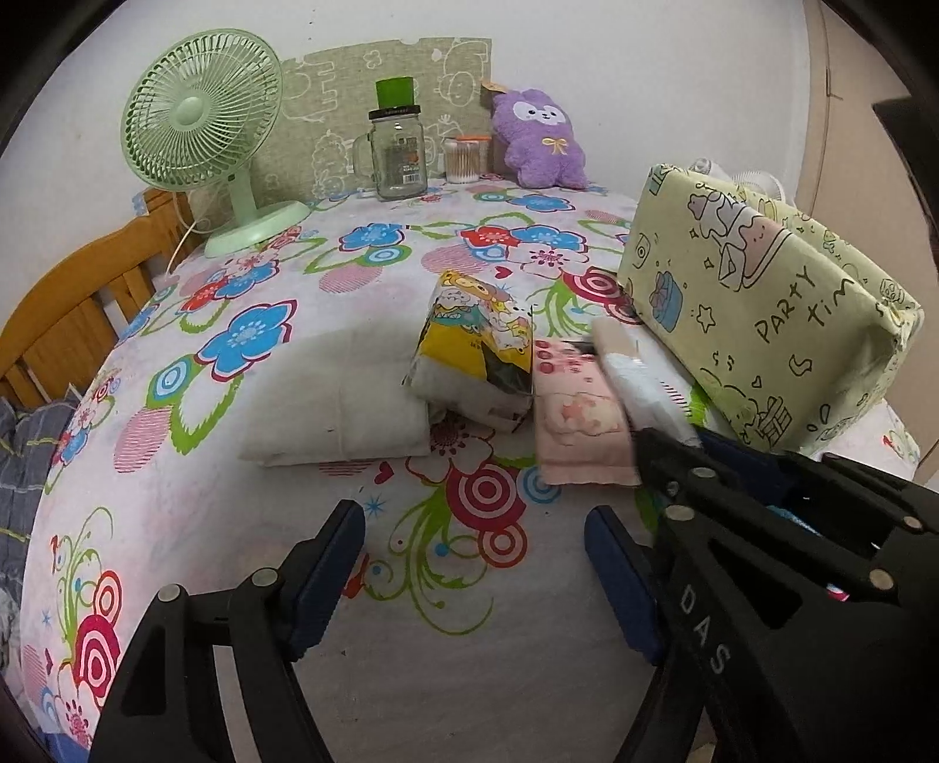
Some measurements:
[request] Would it be accurate to say the yellow cartoon tissue pack is farther from the camera than the purple plush?
[reply] No
[request] If the purple plush and the pink pouch were slid sideways until both sat on one line of sight from the camera, which would block the view of the other, the pink pouch or the purple plush?
[reply] The pink pouch
